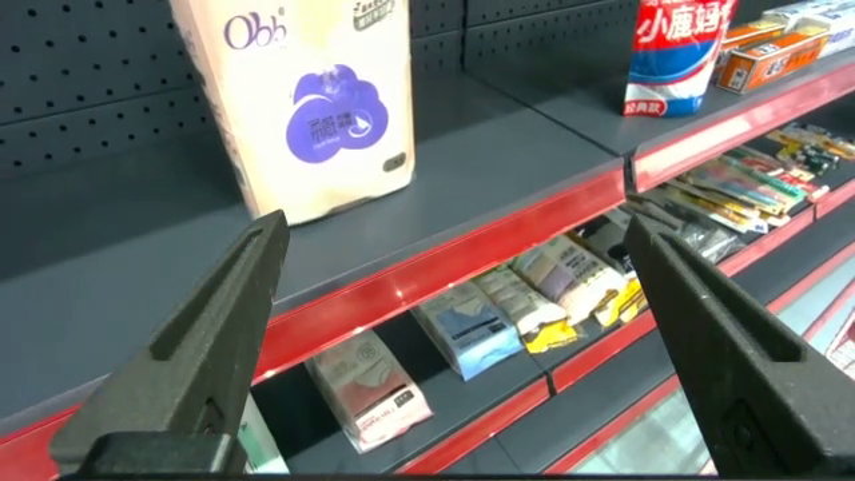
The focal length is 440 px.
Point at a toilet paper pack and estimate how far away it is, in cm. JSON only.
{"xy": [301, 60], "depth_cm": 30.9}
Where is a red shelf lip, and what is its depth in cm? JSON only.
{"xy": [677, 155], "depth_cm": 49.2}
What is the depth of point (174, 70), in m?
0.476
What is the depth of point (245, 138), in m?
0.331
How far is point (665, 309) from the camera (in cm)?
10.9
